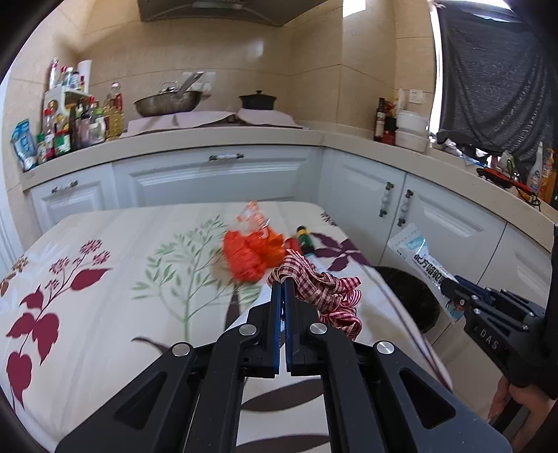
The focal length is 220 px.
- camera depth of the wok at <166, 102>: 62.6cm
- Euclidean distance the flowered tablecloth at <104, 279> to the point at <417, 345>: 42.7cm
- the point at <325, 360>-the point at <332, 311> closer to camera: The point at <325, 360>
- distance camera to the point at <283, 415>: 12.9cm
